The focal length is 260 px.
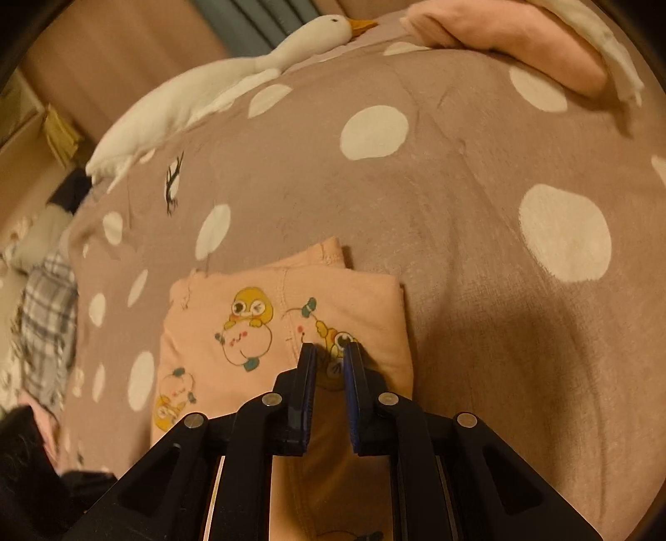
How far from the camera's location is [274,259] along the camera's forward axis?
0.610 ft

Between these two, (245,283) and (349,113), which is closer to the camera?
(245,283)

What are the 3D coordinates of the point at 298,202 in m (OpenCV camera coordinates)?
(-0.029, -0.069, 0.201)

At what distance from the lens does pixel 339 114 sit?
0.684 ft

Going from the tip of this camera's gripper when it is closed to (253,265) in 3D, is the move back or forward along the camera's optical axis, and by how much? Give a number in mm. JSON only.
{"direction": "forward", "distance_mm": 66}

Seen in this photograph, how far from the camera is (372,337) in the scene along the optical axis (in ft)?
0.376

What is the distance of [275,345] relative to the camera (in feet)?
0.423

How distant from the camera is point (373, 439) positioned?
0.067m

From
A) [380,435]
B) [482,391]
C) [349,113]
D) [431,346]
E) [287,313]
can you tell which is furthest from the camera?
[349,113]

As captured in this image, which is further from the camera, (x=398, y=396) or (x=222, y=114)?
(x=222, y=114)

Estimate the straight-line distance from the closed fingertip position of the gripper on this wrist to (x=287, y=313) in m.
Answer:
0.034

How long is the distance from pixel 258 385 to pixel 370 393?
66mm

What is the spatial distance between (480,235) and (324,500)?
0.152 metres

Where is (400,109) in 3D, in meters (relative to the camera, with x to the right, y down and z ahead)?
(0.059, -0.154, 0.179)

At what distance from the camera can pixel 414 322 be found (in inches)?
4.64

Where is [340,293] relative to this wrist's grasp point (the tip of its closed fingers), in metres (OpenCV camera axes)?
(0.003, -0.033, 0.000)

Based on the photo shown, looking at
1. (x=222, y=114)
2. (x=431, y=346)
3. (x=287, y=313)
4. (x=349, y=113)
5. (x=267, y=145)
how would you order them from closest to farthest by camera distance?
(x=431, y=346) < (x=287, y=313) < (x=349, y=113) < (x=267, y=145) < (x=222, y=114)

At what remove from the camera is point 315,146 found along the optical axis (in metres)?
0.214

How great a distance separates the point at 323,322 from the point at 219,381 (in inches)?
2.81

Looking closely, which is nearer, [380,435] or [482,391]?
[380,435]

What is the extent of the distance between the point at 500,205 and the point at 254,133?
26.6cm

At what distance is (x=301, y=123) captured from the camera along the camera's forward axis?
0.742 feet

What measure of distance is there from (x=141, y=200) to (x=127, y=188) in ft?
0.212

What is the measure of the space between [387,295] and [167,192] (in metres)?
0.392

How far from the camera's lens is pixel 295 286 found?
139 mm

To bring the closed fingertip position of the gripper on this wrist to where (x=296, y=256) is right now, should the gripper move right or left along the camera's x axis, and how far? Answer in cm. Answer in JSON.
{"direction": "left", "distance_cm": 2.4}

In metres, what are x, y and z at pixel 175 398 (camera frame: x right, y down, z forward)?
(-0.103, 0.074, 0.134)
